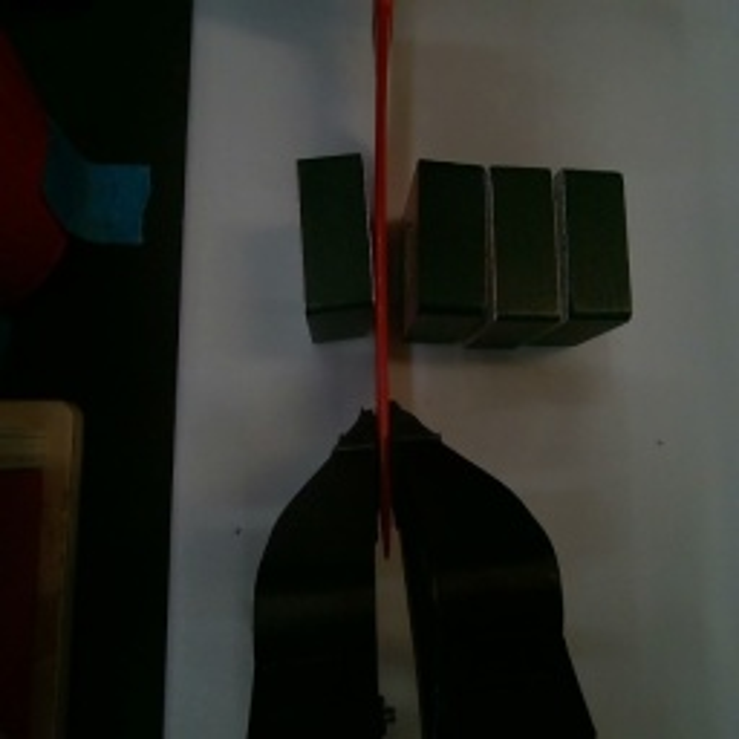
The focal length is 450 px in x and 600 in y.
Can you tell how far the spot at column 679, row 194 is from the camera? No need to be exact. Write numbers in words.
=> six inches
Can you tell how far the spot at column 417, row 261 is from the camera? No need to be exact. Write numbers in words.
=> four inches
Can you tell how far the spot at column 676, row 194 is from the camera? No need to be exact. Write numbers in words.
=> six inches
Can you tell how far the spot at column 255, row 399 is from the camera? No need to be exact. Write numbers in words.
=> six inches
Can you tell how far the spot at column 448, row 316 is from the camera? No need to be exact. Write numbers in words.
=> four inches
